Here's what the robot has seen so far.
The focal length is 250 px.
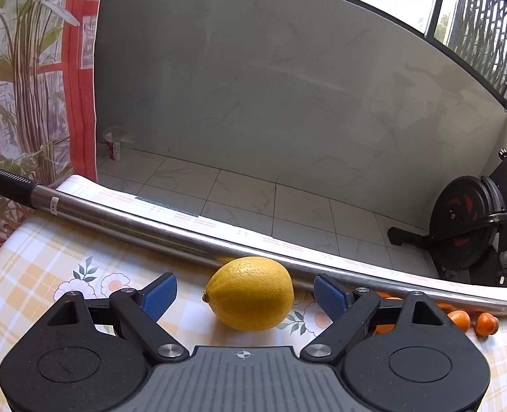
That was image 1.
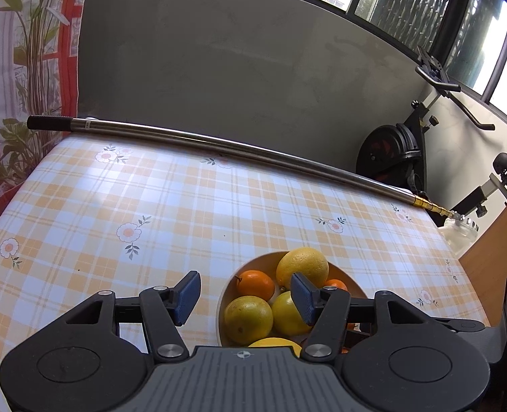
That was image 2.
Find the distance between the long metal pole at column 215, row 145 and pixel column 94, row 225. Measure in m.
around 0.265 metres
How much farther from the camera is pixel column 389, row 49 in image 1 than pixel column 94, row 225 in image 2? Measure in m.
0.515 metres
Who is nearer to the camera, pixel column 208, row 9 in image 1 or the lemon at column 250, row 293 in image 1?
the lemon at column 250, row 293 in image 1
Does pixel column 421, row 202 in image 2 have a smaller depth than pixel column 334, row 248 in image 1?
yep
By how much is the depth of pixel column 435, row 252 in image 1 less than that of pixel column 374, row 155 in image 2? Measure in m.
0.324 metres
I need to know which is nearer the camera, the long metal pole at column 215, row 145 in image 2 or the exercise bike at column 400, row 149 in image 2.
the long metal pole
